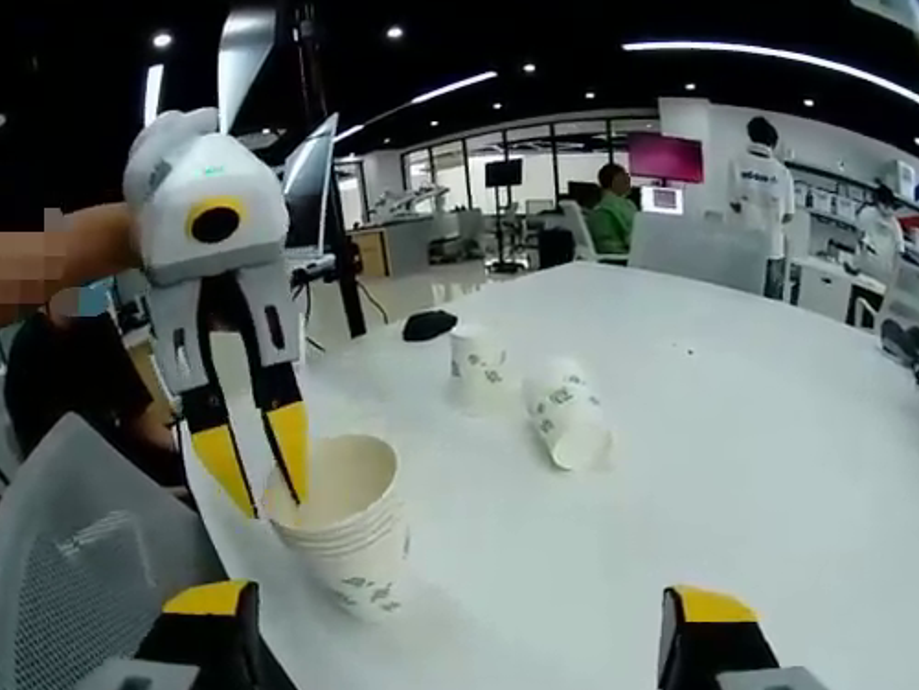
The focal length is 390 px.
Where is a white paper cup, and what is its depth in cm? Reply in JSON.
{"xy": [482, 379], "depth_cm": 39.6}
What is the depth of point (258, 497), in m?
0.33
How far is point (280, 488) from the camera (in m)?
0.18
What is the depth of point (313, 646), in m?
0.20
